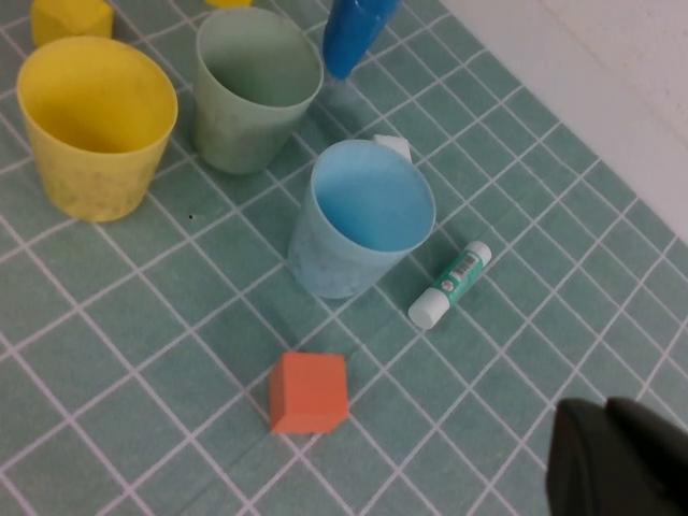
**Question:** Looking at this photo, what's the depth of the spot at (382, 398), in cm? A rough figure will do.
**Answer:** about 41 centimeters

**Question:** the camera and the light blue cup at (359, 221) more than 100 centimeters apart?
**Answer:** no

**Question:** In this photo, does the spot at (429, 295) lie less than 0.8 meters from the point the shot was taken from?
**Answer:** yes

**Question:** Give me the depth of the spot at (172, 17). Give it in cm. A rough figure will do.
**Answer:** about 49 centimeters

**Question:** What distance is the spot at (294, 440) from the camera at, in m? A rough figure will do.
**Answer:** about 0.38 meters

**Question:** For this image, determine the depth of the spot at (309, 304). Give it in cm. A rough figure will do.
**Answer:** about 42 centimeters

